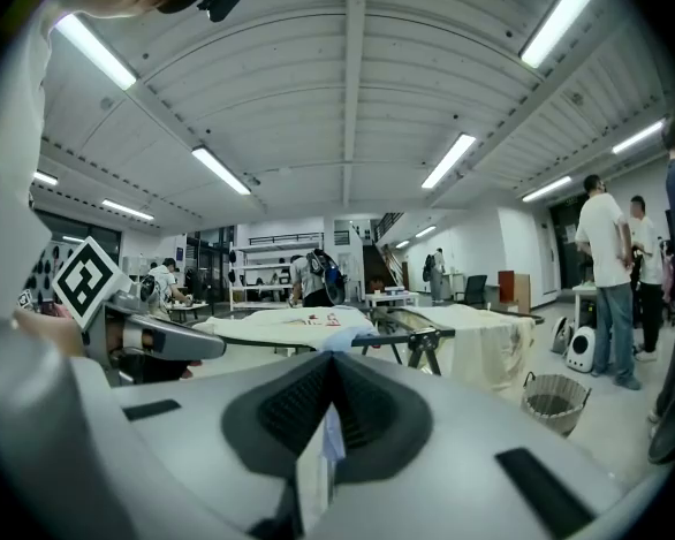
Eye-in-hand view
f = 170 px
### Report the point-to-point distance between the spot at [457, 189] and the spot at [454, 150]. Answer in centimetres.
213 cm.

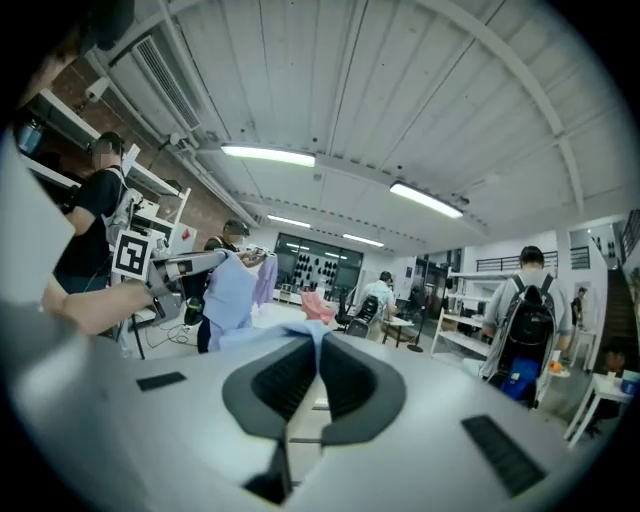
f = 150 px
### Report the point-to-point distance between the spot at [210, 160] and the spot at [218, 163]. Answer in centimetres.
18 cm.

